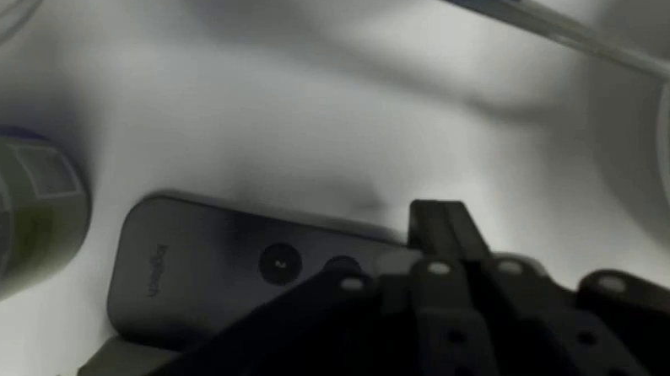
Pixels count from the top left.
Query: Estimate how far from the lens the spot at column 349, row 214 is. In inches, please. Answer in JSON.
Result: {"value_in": 7.9}
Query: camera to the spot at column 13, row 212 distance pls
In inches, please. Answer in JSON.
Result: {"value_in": 5.6}
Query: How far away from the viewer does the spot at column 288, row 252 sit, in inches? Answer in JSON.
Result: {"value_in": 7.7}
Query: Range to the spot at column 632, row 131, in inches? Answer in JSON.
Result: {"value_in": 8.2}
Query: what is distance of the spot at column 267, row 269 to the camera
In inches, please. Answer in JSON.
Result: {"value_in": 7.7}
